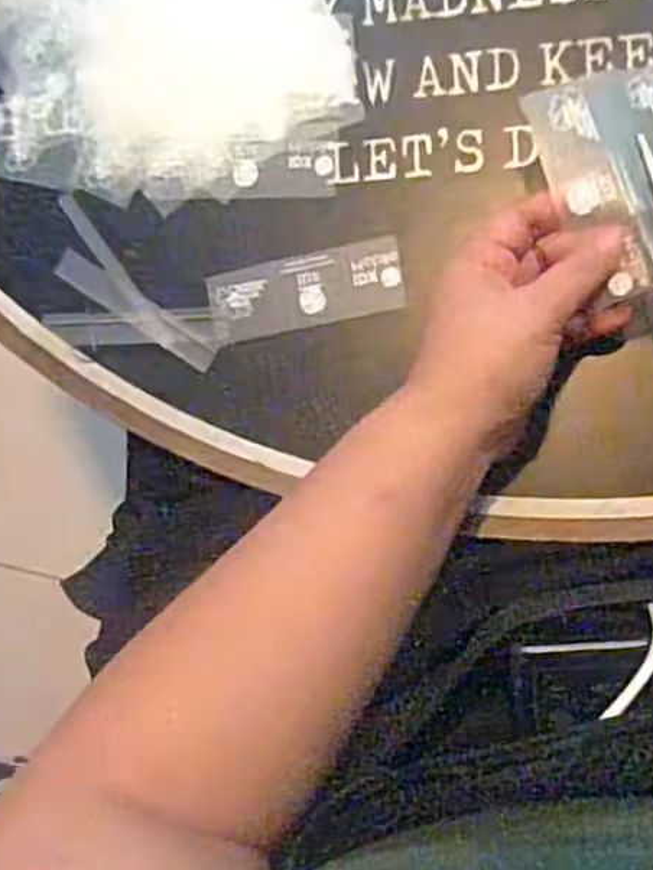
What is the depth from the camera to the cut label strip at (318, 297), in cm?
44.5
